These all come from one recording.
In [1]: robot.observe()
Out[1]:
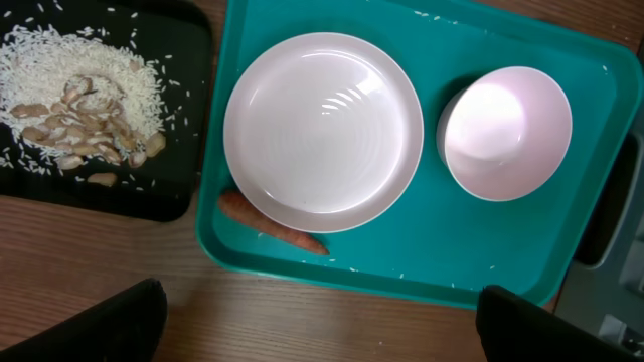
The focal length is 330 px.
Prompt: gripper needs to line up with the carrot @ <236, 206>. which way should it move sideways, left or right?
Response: left

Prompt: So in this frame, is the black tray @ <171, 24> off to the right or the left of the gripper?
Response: left

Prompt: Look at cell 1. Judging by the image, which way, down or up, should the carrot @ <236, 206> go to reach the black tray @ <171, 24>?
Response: up

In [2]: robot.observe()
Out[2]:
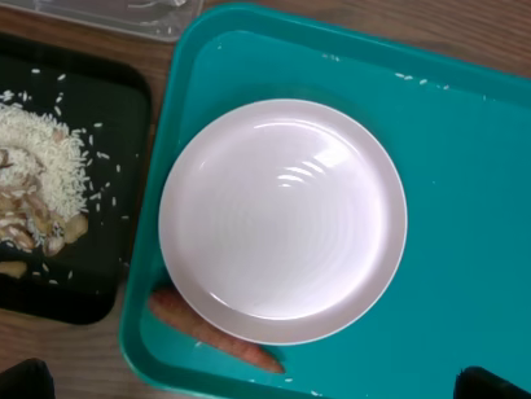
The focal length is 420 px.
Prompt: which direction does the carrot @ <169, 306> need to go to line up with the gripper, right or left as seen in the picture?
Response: right

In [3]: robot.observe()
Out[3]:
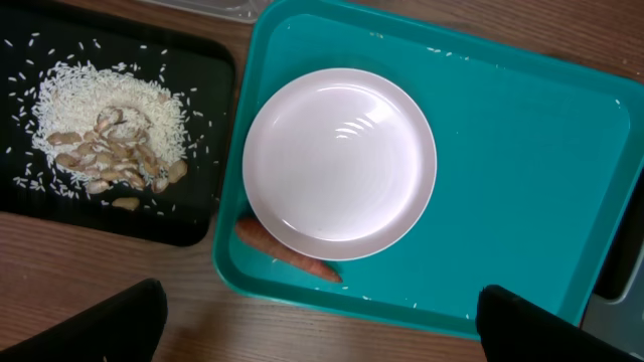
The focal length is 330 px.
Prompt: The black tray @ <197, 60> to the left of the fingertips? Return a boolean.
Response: True

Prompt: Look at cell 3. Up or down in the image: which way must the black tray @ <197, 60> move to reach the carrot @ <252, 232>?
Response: down

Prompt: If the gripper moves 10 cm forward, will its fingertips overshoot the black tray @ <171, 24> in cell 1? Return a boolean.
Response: False

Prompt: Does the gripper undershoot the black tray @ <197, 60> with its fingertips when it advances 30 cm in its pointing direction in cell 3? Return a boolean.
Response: False

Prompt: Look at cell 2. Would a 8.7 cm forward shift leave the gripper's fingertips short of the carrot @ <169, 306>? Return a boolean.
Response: True

